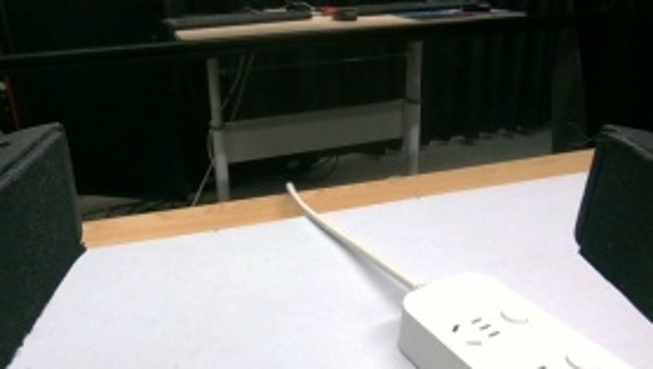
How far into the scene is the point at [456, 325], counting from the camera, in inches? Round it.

11 inches.

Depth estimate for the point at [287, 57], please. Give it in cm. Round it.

222 centimetres.

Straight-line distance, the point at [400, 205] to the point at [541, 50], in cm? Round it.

267 centimetres.

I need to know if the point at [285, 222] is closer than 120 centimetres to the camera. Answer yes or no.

Yes.

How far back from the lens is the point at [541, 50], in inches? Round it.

111 inches.

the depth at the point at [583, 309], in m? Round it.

0.35 metres.

